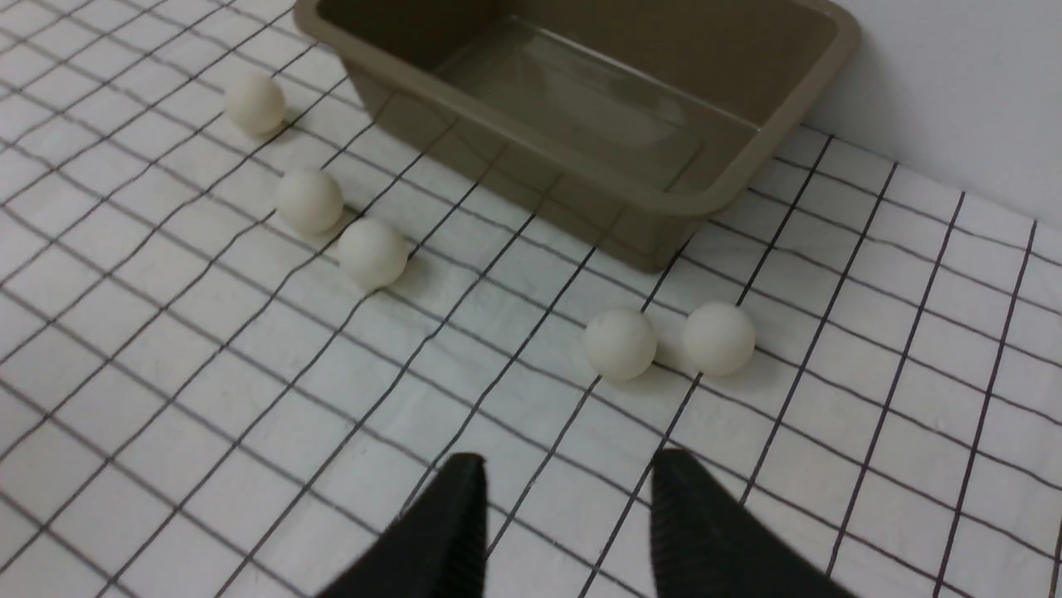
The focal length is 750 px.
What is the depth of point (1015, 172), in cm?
45.4
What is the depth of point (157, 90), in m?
0.550
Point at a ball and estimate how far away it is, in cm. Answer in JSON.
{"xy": [617, 339], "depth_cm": 39.5}
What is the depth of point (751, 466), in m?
0.377
